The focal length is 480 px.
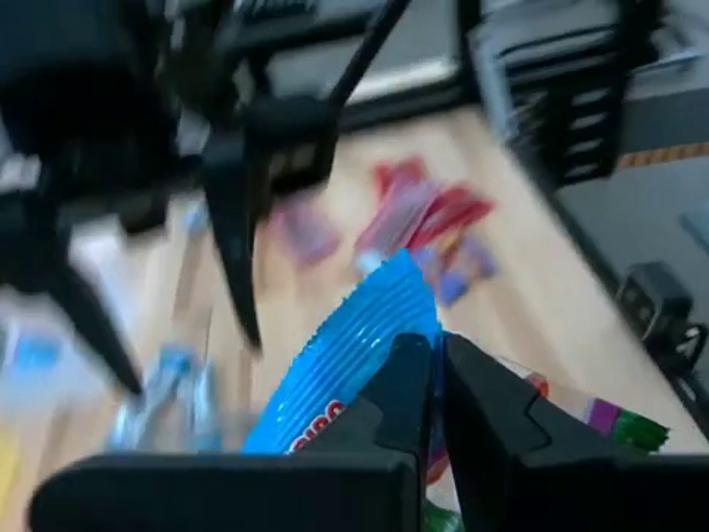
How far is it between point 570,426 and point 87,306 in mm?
174

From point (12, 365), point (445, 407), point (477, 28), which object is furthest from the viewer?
point (477, 28)

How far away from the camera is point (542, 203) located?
49.7 cm

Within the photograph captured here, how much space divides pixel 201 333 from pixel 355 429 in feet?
1.433

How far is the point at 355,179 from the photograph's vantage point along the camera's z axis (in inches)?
23.77

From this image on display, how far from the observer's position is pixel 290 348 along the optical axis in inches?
17.16

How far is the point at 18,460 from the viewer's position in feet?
1.352

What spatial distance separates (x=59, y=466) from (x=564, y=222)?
19.68 inches

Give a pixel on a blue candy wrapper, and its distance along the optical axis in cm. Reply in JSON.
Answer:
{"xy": [356, 348], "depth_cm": 11.2}

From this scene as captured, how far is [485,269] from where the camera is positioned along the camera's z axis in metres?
0.446

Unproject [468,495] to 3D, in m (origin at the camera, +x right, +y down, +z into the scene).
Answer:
(0.019, 0.038, 0.077)

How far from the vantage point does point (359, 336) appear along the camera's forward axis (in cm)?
11.2

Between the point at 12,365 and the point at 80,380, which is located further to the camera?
the point at 12,365

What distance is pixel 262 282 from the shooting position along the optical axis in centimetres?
50.5

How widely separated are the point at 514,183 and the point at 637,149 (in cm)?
164.5

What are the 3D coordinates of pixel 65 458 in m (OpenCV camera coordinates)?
(-0.235, 0.158, 0.405)

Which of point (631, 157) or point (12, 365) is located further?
point (631, 157)

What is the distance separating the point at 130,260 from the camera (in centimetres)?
58.3
